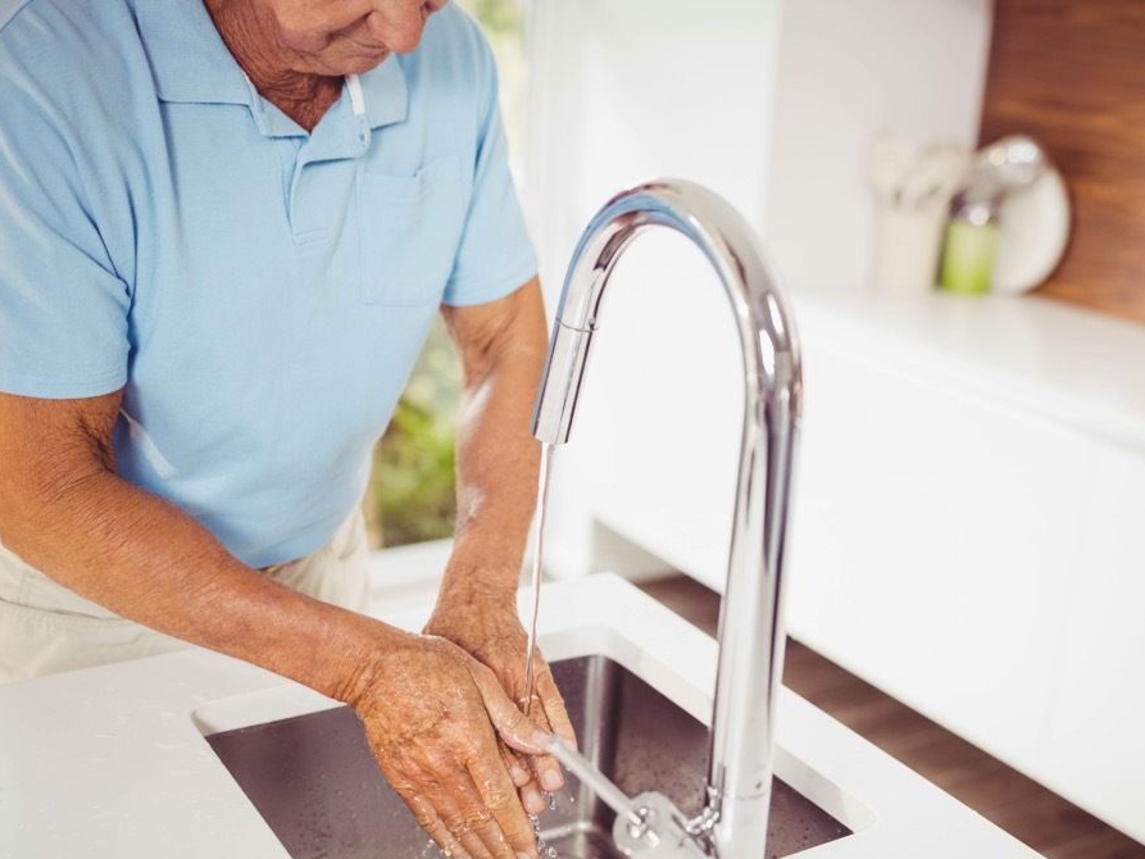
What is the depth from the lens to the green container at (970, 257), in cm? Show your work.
Opposite edges: (974, 223), (962, 294)
Real span across the view ≈ 14.2 cm
Span in the image = √((974 - 962)² + (294 - 223)²) = 72 px
Focal length ≈ 1470 px
Distance = focal length × real span / span in the image = 1470 × 14.2 / 72 = 289.9 cm
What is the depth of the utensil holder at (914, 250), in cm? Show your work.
Opposite edges: (910, 209), (910, 294)
Real span across the view ≈ 16.8 cm
Span in the image = 294 - 209 = 85 px
Distance = focal length × real span / span in the image = 1470 × 16.8 / 85 = 290.5 cm
